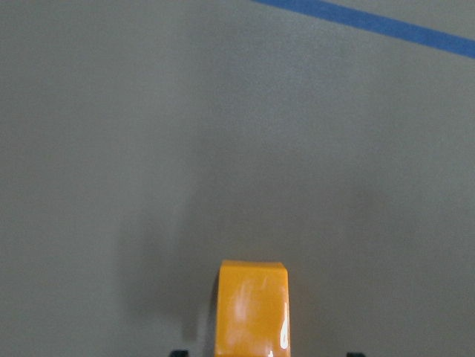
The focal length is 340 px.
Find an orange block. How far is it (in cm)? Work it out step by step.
Location: (253, 321)
Endpoints: (217, 308), (288, 308)
Span in pixels = 288 - 217 = 71 px
Actual span ≈ 3.1 cm
Distance = focal length × actual span / span in pixels = 340 × 3.1 / 71 = 14.8 cm
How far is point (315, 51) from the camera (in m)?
0.187
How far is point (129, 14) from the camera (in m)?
0.189
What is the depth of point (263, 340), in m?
0.143
